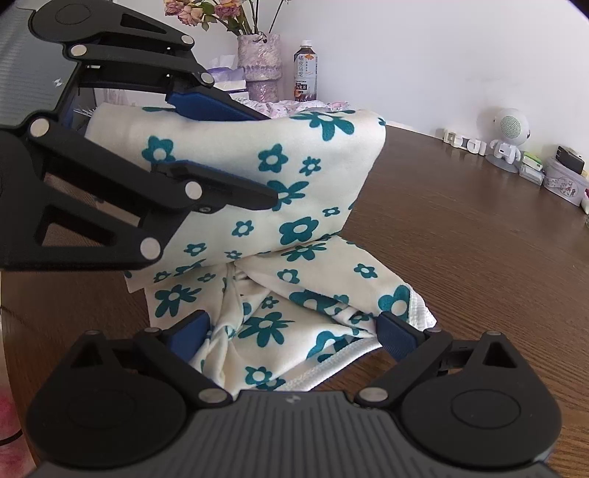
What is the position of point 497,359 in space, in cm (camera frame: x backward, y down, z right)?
(-6.7, 3.7, 6.7)

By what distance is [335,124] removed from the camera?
125mm

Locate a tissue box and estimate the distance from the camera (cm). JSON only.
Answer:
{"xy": [226, 77], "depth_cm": 59.1}

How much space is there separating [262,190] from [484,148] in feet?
1.94

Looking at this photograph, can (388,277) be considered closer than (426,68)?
Yes

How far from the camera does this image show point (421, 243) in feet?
0.78

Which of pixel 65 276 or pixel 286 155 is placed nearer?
pixel 286 155

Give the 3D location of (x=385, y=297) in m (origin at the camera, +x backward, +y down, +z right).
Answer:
(-0.155, 0.029, 0.054)

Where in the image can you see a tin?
(563, 180)

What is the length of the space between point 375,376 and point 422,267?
0.11 m

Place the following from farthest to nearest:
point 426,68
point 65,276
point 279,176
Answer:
1. point 426,68
2. point 65,276
3. point 279,176

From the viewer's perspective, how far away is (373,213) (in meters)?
0.28

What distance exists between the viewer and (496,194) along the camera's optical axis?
1.094 ft

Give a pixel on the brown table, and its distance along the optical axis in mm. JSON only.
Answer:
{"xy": [479, 250], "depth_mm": 228}

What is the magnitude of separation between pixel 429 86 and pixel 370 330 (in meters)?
0.62

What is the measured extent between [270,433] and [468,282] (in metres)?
0.21

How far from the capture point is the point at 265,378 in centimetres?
13.3

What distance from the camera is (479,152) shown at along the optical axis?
0.48 meters

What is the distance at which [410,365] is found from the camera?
69mm

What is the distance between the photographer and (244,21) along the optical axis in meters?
0.57

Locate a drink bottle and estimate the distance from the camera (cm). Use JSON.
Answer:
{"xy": [306, 74], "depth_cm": 62.8}
